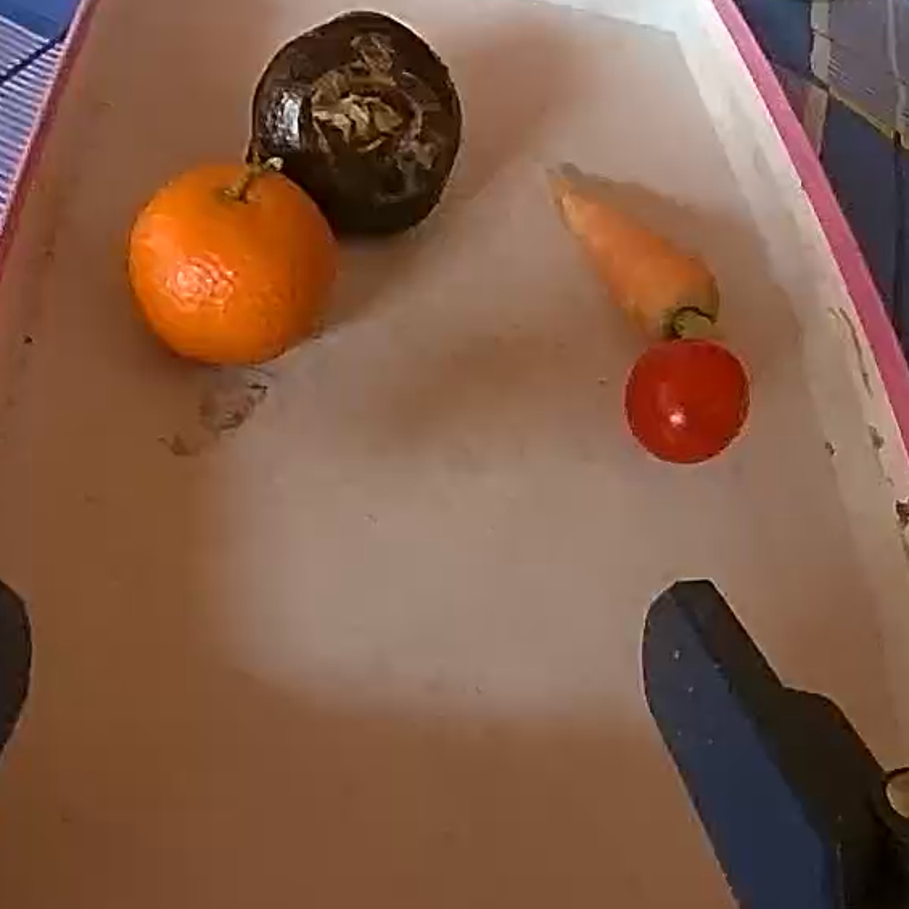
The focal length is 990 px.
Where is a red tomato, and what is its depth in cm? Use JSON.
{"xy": [684, 388], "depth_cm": 18.7}
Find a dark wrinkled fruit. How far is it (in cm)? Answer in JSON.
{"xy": [354, 103], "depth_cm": 20.3}
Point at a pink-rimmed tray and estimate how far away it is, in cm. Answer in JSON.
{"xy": [337, 773], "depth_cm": 14.9}
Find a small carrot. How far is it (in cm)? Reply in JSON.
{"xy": [658, 285], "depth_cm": 21.0}
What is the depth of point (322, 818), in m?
0.144
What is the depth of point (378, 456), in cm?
19.0
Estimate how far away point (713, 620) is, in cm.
9.8
